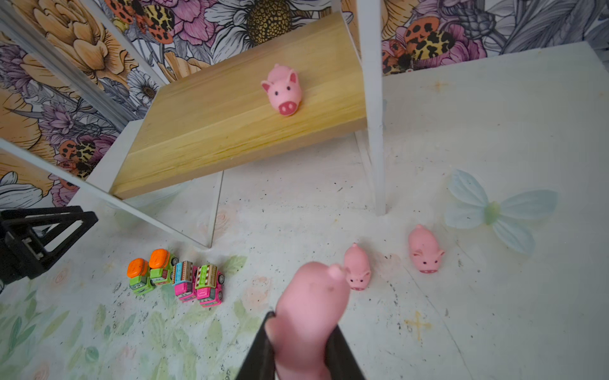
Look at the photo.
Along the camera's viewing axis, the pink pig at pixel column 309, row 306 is 8 centimeters out.
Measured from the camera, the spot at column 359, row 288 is 25 centimeters away.
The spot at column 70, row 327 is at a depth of 38 centimeters.
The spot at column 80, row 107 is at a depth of 66 centimeters.
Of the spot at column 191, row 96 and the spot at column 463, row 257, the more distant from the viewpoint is the spot at column 191, row 96.
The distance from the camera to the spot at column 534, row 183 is 26 centimeters.
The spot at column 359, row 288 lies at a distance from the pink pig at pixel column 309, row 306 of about 20 centimeters.
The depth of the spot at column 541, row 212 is 24 centimeters.
